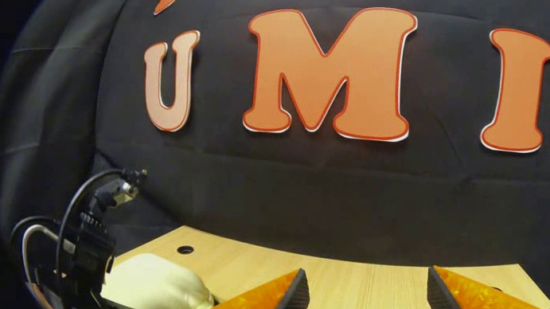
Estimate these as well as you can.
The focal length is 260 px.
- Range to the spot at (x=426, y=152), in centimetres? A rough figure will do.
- about 42 centimetres
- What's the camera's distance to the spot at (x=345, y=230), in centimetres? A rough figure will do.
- about 55 centimetres
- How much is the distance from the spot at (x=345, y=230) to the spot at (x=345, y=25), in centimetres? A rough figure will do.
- about 50 centimetres
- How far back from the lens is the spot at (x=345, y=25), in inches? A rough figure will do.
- about 17 inches
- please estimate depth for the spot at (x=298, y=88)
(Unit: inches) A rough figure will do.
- about 19 inches
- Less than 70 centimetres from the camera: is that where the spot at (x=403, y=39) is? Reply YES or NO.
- YES
